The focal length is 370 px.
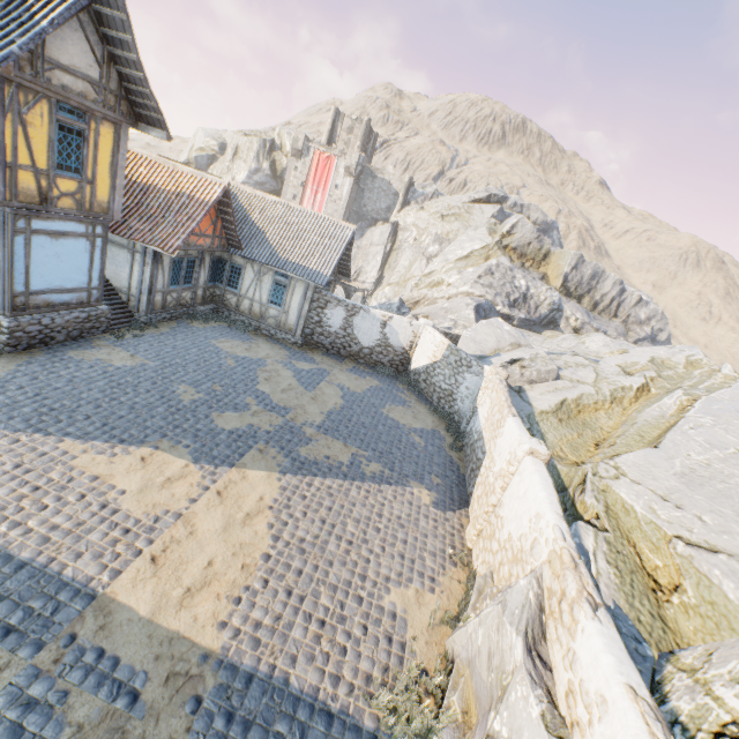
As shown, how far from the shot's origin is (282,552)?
7.61 meters

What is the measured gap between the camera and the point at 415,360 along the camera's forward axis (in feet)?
64.9

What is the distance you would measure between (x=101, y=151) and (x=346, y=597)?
14.1 meters

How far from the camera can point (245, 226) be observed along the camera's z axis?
61.2ft

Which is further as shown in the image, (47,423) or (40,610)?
(47,423)

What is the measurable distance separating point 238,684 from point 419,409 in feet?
41.1

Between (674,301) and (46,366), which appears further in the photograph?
(674,301)

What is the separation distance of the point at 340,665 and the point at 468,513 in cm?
598

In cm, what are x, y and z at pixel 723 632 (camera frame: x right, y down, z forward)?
(586, 435, 611)

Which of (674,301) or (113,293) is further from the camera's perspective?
(674,301)

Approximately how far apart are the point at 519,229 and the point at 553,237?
21.5 meters

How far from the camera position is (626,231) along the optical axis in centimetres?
7906

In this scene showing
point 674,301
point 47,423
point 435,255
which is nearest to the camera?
point 47,423

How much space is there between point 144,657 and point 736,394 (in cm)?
1897

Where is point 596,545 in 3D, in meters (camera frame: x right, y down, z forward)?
(4.53, 3.52, 7.38)

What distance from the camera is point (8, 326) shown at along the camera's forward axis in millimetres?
10328

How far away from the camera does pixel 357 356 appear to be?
20.0 metres

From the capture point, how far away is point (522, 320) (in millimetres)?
28109

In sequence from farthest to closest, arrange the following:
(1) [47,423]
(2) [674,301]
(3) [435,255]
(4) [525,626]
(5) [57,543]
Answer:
(2) [674,301] → (3) [435,255] → (1) [47,423] → (5) [57,543] → (4) [525,626]

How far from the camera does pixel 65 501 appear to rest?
23.1 feet

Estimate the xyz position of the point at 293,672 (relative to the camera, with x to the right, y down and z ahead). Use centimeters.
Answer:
(-117, 469, 572)

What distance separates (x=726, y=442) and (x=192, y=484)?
14.5 metres

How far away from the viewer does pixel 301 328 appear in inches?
747
